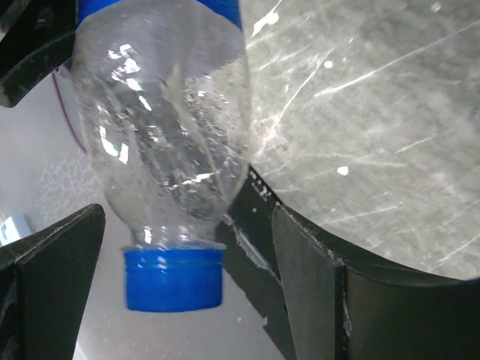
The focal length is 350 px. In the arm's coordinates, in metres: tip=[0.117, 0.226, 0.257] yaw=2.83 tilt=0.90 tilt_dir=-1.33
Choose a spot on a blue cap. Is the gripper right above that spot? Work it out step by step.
Blue cap: pixel (173, 276)
Where the gripper would land: (188, 211)
Gap right in the picture ≈ 0.013 m, after correcting for the viewing angle (in raw pixels, the point is left of the landing spot)
Gap up in the picture ≈ -0.016 m
Picture right, in the arm's axes = (cos(yaw), sin(yaw)) = (cos(2.83), sin(2.83)) = (-0.952, 0.307)
Picture up, in the arm's axes = (-sin(yaw), cos(yaw)) = (-0.307, -0.952)
Move = gap right × picture right + gap up × picture up = 0.013 × (-0.952, 0.307) + (-0.016) × (-0.307, -0.952) = (-0.007, 0.019) m
Goal = tip + move = (0.117, 0.226) + (-0.007, 0.019) = (0.110, 0.245) m
Length of the move = √((-0.007)² + 0.019²) = 0.02025 m
Lined up (within 0.02 m)? 0.02025 ≥ 0.02, so no
